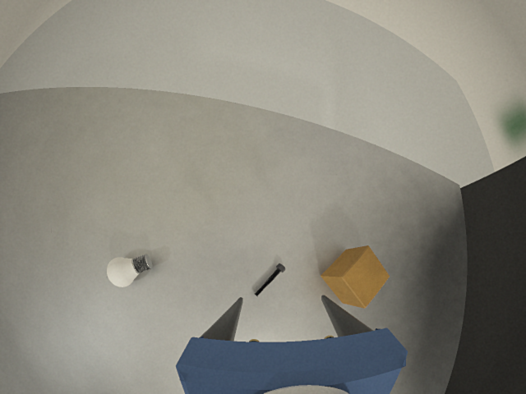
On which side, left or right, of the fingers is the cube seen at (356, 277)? I'd say right.
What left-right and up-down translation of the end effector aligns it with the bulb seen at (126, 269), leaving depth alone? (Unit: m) Move the gripper 0.152m to the left and 0.007m up.
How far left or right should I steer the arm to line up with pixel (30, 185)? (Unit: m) About 0.372m to the left.
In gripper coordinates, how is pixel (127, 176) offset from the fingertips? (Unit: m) 0.186m to the left, 0.105m up and 0.073m forward from the fingertips.
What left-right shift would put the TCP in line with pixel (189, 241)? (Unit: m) Approximately 0.099m to the left.
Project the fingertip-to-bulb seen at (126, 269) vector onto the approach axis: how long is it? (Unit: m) 0.018m more.
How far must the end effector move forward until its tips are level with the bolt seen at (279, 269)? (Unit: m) 0.074m from the fingertips.
